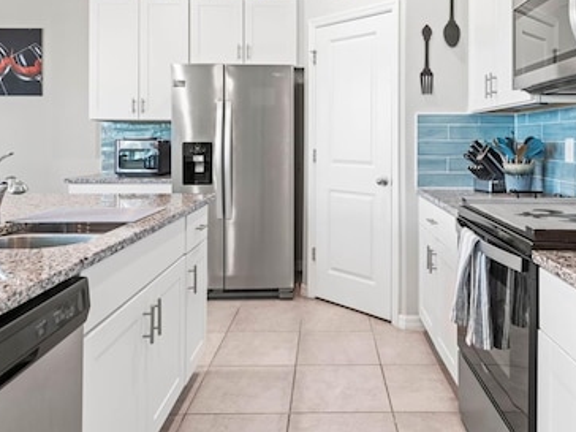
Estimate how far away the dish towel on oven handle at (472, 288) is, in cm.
171.5
